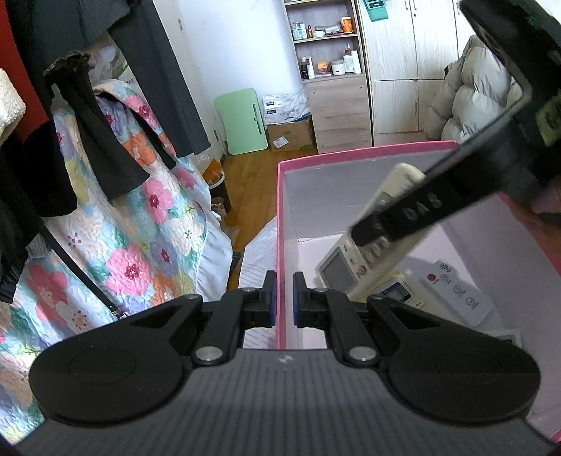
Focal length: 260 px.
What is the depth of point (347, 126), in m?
1.883
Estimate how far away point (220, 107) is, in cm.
216.9
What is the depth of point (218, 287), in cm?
105.2
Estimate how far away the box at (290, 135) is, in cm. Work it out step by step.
True span: about 24.0 cm
Edges: (288, 122), (293, 150)
Span in the image = sqrt((293 - 288)^2 + (150 - 122)^2) = 28 px
Distance = focal length * true span / span in the image = 260 * 24.0 / 28 = 222.9 cm
